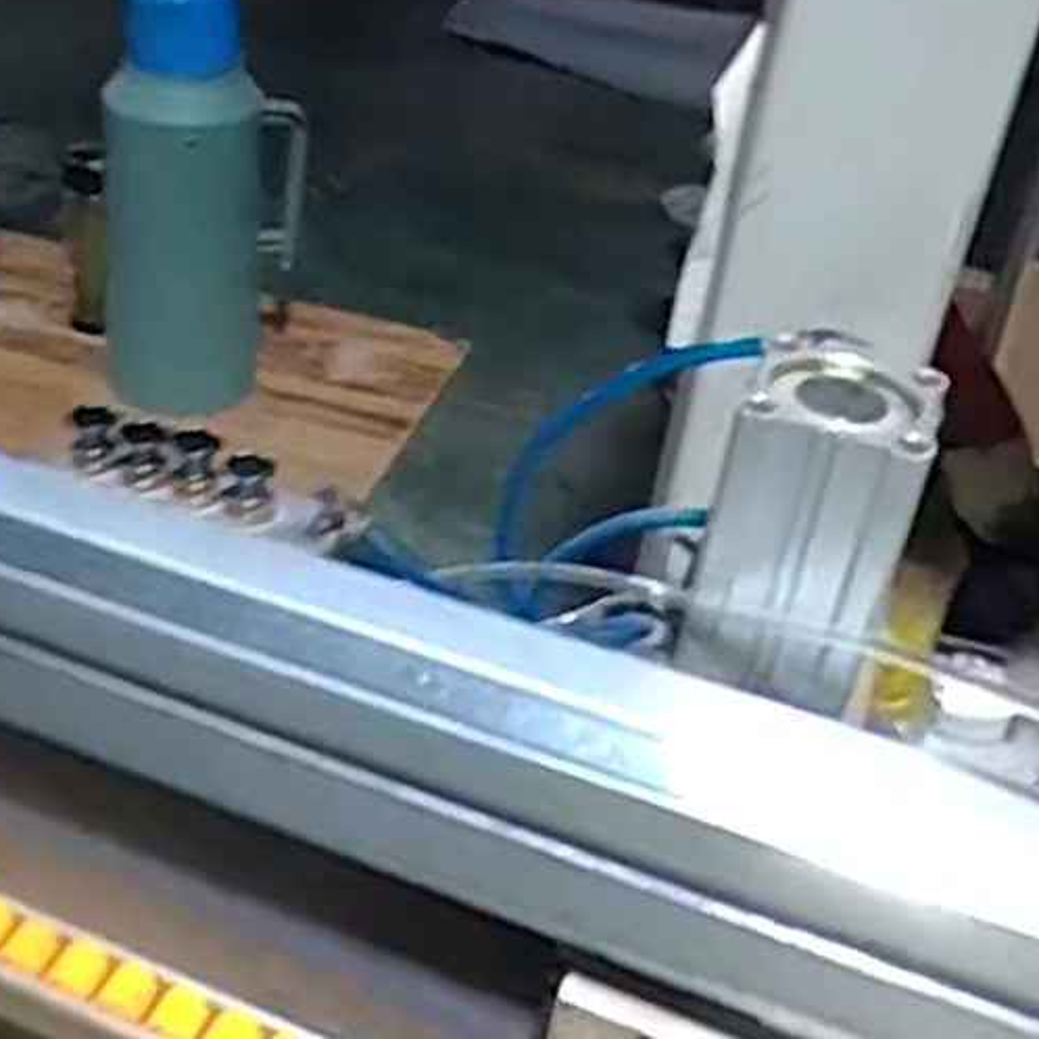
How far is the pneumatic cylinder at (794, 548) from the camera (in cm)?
53.4
